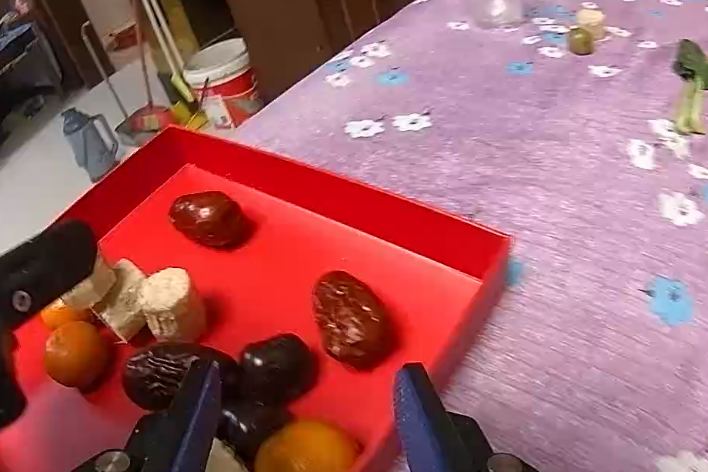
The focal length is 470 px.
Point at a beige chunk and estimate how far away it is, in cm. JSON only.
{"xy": [171, 304], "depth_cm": 19.8}
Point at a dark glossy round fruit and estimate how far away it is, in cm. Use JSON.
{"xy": [274, 366], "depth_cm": 17.9}
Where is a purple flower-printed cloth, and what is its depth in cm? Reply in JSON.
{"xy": [706, 322], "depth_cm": 15.1}
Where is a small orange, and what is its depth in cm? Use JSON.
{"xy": [308, 457], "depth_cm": 13.8}
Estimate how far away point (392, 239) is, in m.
0.228
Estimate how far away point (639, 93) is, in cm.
26.9
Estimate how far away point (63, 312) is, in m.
0.223
